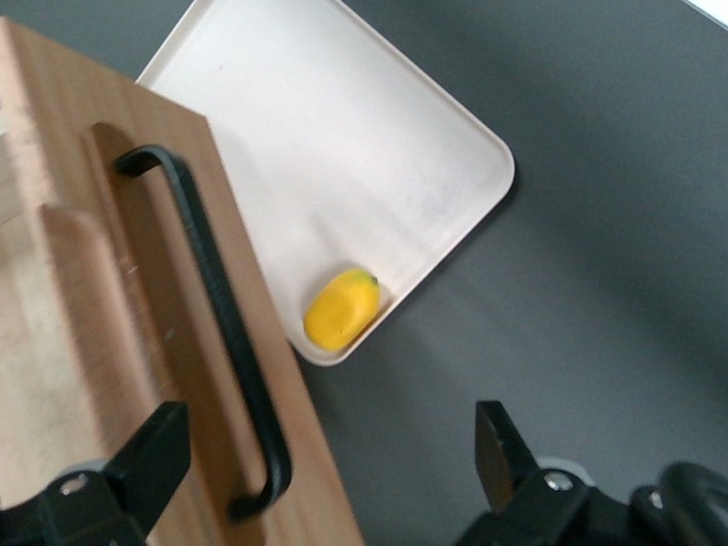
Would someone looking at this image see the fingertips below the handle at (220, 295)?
yes
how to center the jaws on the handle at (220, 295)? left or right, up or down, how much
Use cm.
4.6 cm left and 2.6 cm up
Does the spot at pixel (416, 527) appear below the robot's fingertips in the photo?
yes
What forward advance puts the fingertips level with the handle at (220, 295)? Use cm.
~4.7 cm
